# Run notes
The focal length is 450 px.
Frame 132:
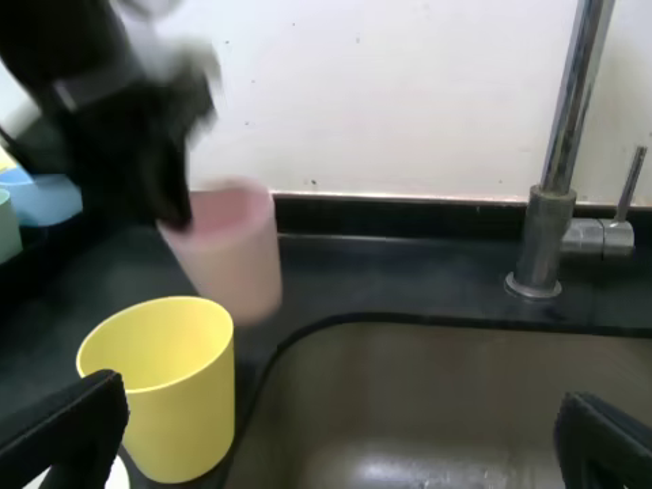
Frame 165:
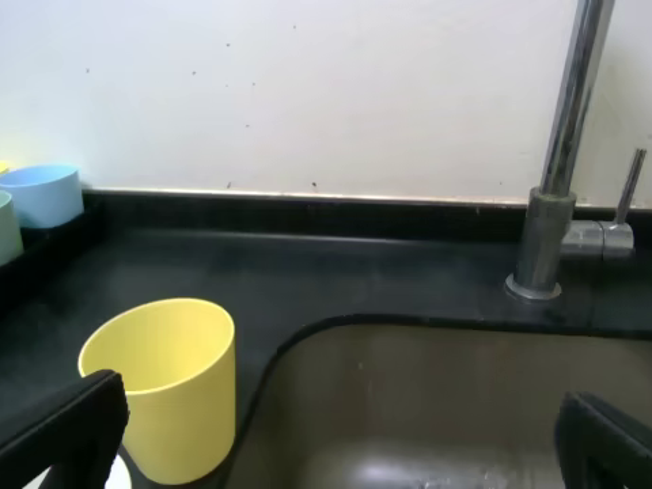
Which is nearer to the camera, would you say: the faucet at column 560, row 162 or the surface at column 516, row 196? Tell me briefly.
Looks like the faucet at column 560, row 162.
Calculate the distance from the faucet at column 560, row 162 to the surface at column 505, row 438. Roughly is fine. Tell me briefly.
Just about 24 cm.
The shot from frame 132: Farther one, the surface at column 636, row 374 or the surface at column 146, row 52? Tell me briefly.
The surface at column 636, row 374 is the more distant one.
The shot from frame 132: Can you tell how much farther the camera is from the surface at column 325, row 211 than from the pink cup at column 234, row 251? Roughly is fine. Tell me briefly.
By about 19 cm.
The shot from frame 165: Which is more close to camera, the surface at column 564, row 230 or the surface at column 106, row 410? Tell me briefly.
The surface at column 106, row 410, it seems.
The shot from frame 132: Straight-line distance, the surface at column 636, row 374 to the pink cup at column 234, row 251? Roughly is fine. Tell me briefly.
roughly 34 cm
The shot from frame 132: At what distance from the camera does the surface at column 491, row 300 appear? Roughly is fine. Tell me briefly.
Around 39 cm.
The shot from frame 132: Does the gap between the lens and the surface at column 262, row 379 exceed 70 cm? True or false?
False
